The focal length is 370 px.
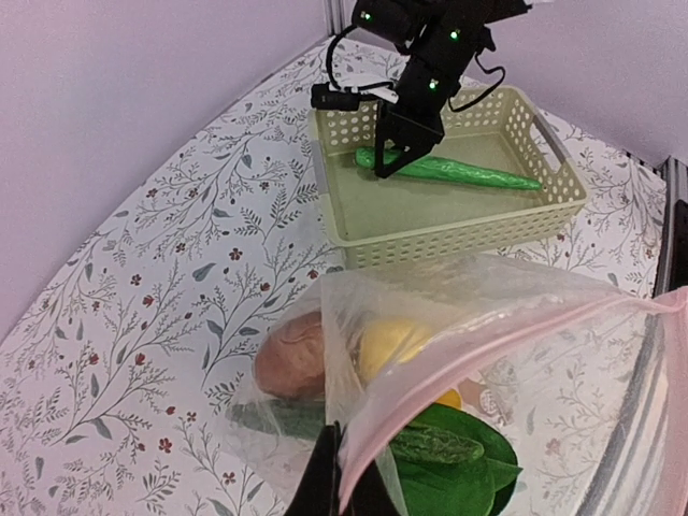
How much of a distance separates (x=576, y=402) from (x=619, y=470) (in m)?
0.098

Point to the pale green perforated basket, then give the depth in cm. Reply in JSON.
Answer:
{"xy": [452, 241], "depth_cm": 36.1}

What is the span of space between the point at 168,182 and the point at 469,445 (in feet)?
1.686

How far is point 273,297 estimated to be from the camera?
0.398 metres

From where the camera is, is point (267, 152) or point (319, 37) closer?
point (267, 152)

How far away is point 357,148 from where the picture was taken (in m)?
0.460

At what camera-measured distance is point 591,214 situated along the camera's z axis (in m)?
0.417

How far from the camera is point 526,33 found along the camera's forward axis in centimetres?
49.2

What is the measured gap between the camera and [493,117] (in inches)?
18.55

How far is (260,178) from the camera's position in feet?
1.599

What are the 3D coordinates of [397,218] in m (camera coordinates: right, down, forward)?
(0.068, -0.041, 0.433)

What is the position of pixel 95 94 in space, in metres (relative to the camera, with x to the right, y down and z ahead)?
(-0.329, -0.213, 0.384)

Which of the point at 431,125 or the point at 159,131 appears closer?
the point at 431,125

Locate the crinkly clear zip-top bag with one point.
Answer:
(517, 323)

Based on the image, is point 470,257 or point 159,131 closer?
point 470,257

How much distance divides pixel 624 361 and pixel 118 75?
73.1 centimetres

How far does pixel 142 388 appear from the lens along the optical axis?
13.86 inches

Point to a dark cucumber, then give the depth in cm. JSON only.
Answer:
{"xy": [430, 442], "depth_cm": 16.5}

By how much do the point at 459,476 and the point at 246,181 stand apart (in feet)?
1.437

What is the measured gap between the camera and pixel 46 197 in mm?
389

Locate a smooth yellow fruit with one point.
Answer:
[398, 343]
